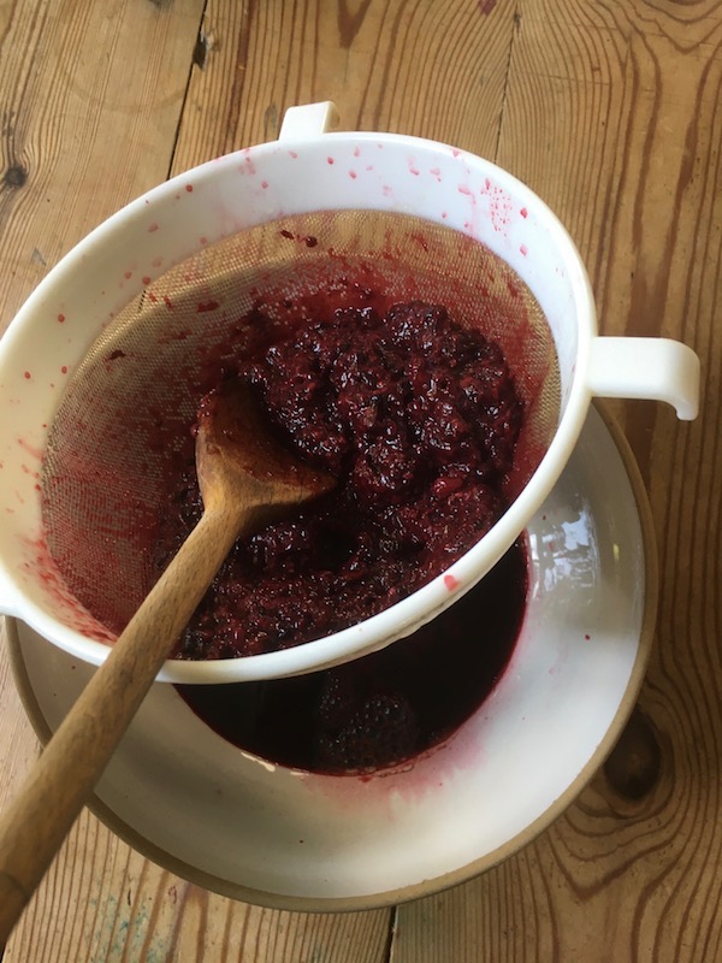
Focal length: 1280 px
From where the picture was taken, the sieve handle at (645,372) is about 36 cm away.
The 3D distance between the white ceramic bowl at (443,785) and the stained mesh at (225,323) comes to 19 cm.
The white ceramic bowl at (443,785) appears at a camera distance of 44 cm.
